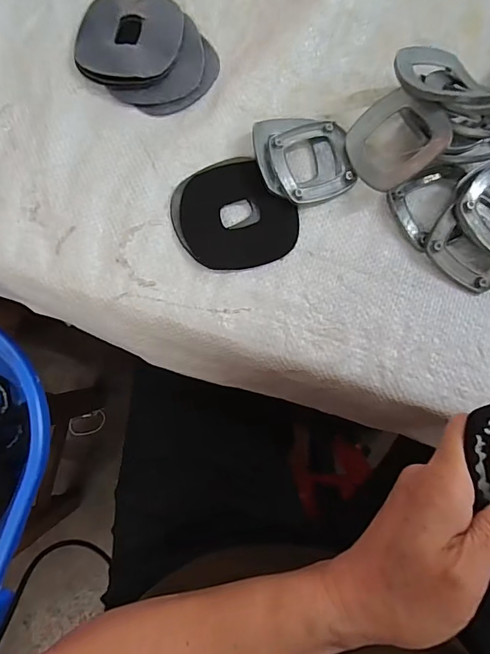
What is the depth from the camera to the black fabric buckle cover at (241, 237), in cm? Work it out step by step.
Edges: (178, 215), (299, 215)
True size parallel to the image plane ≈ 8.6 cm
Size in pixels = 299 - 178 = 121 px
Focal length ≈ 430 px
Depth = focal length × true size / size in pixels = 430 × 8.6 / 121 = 30.6 cm
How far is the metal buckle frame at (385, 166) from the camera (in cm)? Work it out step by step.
Edges: (356, 175), (441, 108)
True size parallel to the image plane ≈ 7.2 cm
Size in pixels = √((441 - 356)² + (175 - 108)²) = 108 px
Depth = focal length × true size / size in pixels = 430 × 7.2 / 108 = 28.7 cm
